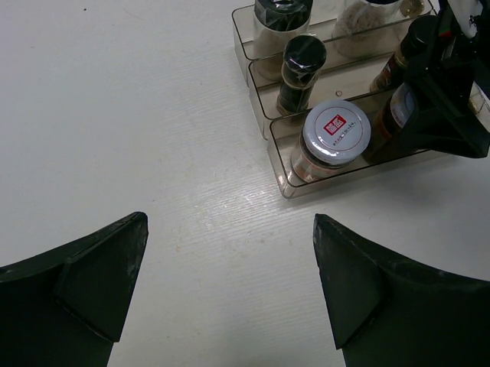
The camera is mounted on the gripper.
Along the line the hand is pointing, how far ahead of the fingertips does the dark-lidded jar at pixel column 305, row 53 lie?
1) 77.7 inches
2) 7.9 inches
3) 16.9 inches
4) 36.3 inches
2) 7.9 inches
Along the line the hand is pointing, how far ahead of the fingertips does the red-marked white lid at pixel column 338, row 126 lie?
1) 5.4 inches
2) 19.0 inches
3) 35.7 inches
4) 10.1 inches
1) 5.4 inches
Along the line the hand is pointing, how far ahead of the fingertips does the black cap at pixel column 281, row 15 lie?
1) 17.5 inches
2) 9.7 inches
2) 9.7 inches
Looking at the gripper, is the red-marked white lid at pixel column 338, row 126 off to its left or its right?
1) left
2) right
2) right
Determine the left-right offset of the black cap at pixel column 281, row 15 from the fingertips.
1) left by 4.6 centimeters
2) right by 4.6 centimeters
2) right by 4.6 centimeters
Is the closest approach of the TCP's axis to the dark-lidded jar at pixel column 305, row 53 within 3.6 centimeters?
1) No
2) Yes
1) No
